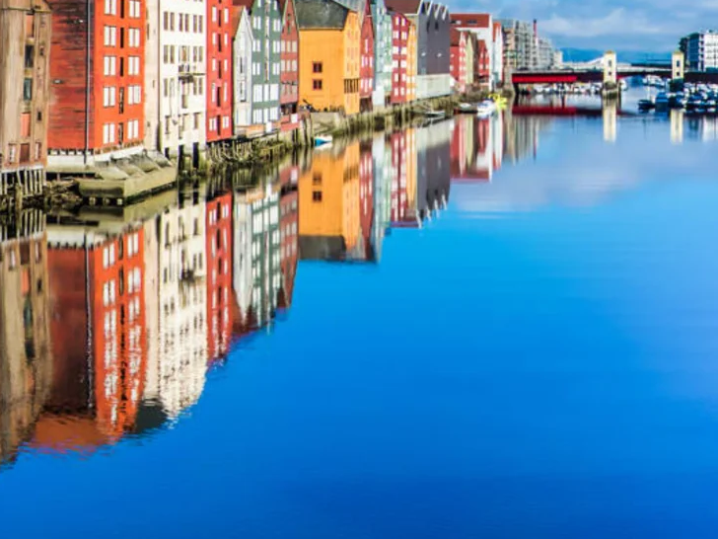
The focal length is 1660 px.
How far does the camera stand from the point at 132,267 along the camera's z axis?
47.6m

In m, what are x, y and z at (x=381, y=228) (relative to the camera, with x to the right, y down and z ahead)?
(0.81, -1.53, 61.58)

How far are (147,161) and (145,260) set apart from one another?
2399 centimetres

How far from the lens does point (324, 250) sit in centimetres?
5455

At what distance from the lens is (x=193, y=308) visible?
41.0m

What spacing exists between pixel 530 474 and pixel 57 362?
1229cm

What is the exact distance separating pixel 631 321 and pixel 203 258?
15.9m

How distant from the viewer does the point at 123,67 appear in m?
72.9

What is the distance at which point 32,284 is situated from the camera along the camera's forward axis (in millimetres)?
43478

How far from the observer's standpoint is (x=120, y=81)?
72.7 meters

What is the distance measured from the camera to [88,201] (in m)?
66.8

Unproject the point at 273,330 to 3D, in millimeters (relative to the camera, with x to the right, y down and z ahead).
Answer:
(-1995, 1410, 38560)

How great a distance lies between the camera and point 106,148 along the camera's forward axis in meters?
71.0

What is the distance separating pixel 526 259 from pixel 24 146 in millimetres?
23906

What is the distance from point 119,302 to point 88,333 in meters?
4.41

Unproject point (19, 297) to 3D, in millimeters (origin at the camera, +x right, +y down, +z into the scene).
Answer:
(-8505, 701, 41235)

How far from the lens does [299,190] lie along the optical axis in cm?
7808
